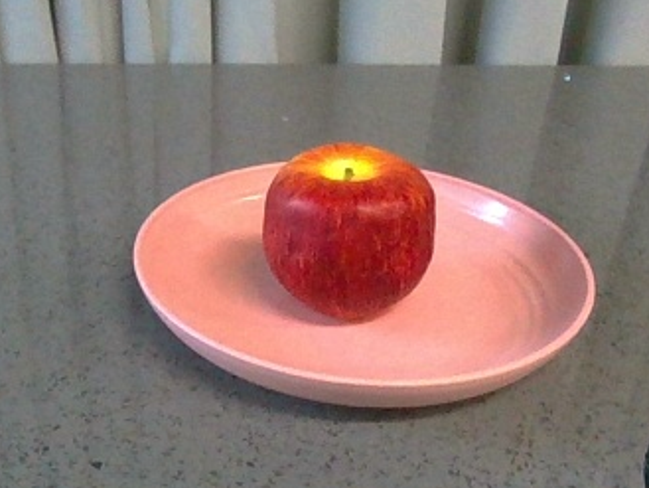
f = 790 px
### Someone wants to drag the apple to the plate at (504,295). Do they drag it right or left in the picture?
right

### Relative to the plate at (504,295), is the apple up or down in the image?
up

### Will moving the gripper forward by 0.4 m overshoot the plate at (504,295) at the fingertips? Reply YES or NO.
YES.

